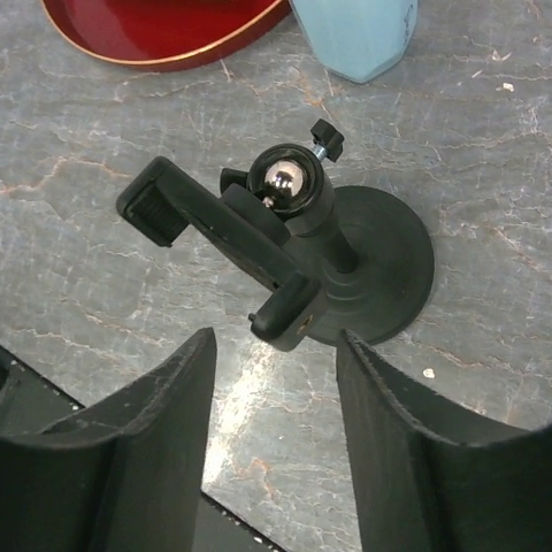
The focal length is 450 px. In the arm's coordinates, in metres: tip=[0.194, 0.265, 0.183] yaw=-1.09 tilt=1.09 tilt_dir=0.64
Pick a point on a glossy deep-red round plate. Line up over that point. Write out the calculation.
Glossy deep-red round plate: at (147, 35)
Going straight down, the gripper lands at: (276, 339)
Gap right in the picture ~ -0.167 m
Gap up in the picture ~ 0.280 m
Picture right, in the arm's axes = (cos(yaw), sin(yaw)) = (cos(-1.09), sin(-1.09)) = (0.462, -0.887)
Picture up, in the arm's axes = (-sin(yaw), cos(yaw)) = (0.887, 0.462)
Move = gap right * picture right + gap up * picture up = -0.167 * (0.462, -0.887) + 0.280 * (0.887, 0.462) = (0.171, 0.277) m
New position = tip + move = (0.194, 0.265) + (0.171, 0.277) = (0.365, 0.542) m
Length of the move = sqrt(0.171**2 + 0.277**2) = 0.326 m
Lined up to begin with (within 0.02 m)? 0.326 >= 0.02, so no
